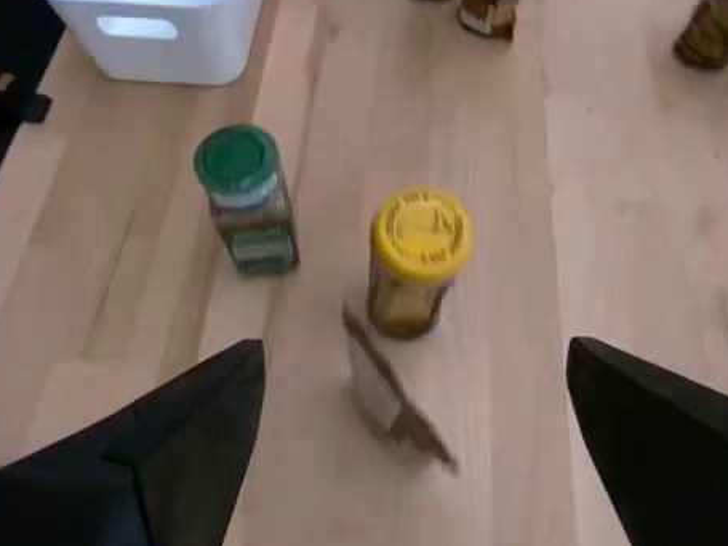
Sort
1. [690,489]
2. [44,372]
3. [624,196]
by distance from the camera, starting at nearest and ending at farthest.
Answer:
1. [690,489]
2. [44,372]
3. [624,196]

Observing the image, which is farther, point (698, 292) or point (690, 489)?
point (698, 292)

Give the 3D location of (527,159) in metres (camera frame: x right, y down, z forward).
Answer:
(0.126, -0.088, 0.398)

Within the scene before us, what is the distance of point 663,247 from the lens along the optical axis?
0.367 meters

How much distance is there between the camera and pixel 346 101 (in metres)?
0.420

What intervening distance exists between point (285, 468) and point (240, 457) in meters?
0.230

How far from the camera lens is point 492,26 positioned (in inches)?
17.29

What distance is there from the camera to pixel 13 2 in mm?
1586

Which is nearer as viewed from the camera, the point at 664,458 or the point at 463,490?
the point at 664,458

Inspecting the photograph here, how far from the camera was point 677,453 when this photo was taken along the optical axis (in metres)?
0.074

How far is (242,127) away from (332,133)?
0.144 m

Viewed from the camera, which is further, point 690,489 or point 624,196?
point 624,196

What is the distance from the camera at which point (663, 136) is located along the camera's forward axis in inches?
16.03

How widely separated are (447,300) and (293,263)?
10.6cm

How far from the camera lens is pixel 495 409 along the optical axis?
1.051ft

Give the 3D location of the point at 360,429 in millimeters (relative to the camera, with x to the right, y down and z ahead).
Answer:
(-2, 95, 315)

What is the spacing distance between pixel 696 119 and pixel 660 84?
0.141 feet

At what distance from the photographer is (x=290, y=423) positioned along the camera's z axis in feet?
1.036

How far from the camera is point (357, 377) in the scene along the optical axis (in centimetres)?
25.6

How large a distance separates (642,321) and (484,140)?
6.91 inches

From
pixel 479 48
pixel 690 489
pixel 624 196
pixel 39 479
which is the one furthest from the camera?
pixel 479 48

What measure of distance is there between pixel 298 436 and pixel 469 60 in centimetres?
33.4

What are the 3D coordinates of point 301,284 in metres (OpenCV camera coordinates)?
(-0.042, 0.008, 0.354)
